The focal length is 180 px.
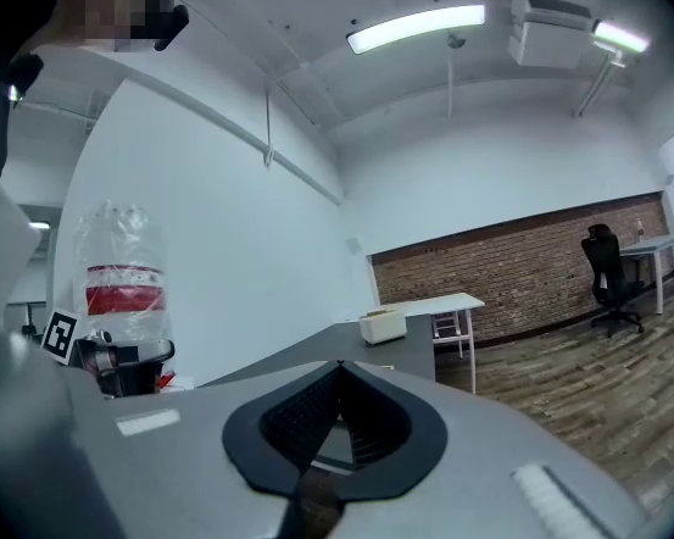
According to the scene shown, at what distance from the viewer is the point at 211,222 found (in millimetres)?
766

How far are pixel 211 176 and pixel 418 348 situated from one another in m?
1.250

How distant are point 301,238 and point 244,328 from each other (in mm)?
816

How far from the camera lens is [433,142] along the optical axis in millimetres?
1930

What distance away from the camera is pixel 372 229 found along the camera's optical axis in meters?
2.289

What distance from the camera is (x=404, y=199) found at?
2112mm

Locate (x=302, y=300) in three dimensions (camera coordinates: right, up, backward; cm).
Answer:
(-23.6, -21.3, -124.2)

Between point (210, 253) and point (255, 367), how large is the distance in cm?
54.3

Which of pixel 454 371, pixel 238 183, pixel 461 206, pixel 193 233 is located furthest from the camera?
pixel 461 206

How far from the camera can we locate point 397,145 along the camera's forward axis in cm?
214.1

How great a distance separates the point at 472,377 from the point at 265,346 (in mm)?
1454

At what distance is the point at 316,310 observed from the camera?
134.7 cm

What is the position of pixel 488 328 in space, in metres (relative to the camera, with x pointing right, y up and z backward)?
(1.764, -0.679, -1.706)

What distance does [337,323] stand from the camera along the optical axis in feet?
4.952

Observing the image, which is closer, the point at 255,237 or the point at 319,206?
the point at 255,237

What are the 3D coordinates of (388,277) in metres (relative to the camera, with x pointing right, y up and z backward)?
(0.656, -0.099, -2.299)

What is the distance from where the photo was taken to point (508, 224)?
164.4cm

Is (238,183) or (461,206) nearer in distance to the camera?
(238,183)

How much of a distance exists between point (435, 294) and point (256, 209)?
204.3 cm

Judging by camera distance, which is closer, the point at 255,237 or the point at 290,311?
the point at 255,237

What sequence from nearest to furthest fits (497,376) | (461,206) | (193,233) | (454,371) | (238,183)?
(193,233) < (238,183) < (497,376) < (454,371) < (461,206)

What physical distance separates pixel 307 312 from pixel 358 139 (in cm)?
251.0

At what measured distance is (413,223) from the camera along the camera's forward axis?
2061 mm
